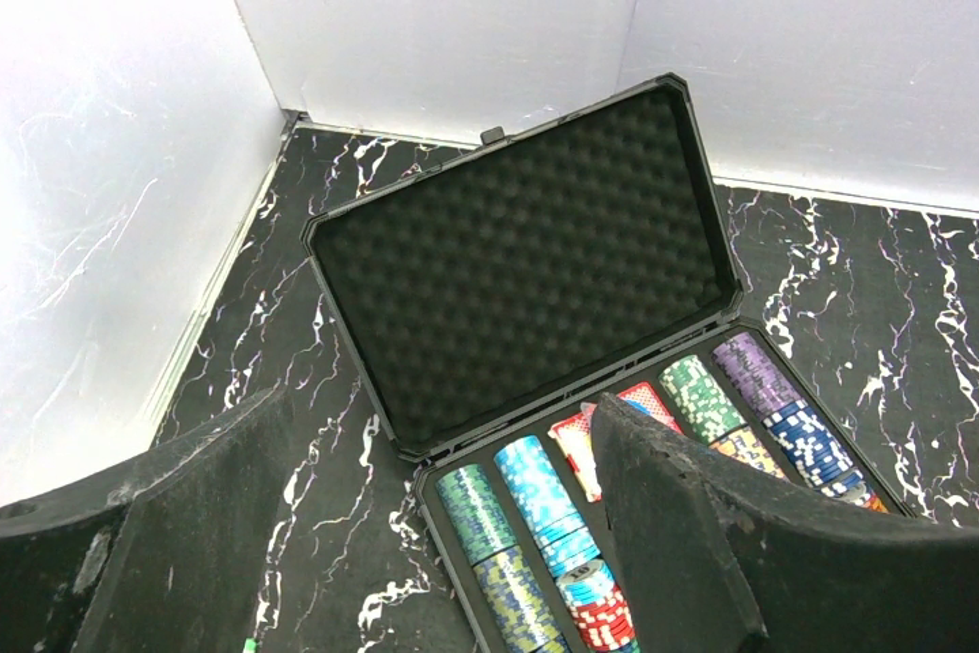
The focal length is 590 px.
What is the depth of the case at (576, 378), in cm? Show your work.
Physical size ~ 31.9 cm
Edges: (404, 456), (739, 305)
Size in the image = sqrt((739 - 404)**2 + (456 - 305)**2) = 367 px
Depth = focal length * physical size / size in the image = 590 * 31.9 / 367 = 51.3 cm
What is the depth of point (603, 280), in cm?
50.5
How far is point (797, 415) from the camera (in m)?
0.455
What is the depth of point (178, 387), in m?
0.581
